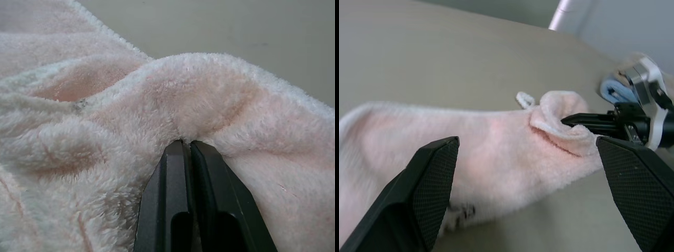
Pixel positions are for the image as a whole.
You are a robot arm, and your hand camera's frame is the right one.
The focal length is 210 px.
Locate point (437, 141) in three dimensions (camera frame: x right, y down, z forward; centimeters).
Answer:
(-3.1, 0.7, 9.3)

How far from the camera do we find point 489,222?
15.4cm

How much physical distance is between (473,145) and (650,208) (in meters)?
0.152

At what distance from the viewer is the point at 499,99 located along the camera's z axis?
0.275 metres

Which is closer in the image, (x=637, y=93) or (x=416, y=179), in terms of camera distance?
(x=416, y=179)

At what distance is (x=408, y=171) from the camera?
6.8 centimetres

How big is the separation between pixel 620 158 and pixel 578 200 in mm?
125

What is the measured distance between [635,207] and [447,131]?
16.4 cm

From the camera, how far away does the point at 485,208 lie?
0.155 meters

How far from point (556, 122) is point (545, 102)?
3.4 centimetres

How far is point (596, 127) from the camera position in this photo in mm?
265

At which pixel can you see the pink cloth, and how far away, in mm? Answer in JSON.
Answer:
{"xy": [469, 157], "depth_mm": 185}

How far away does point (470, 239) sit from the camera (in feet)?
0.460

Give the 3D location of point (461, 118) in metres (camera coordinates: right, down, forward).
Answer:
(-0.047, -0.009, 0.218)

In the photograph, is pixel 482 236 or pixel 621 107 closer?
pixel 482 236

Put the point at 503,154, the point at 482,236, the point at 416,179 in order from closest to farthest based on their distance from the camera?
the point at 416,179 < the point at 482,236 < the point at 503,154

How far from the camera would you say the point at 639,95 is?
257mm

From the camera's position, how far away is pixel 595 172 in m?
0.228
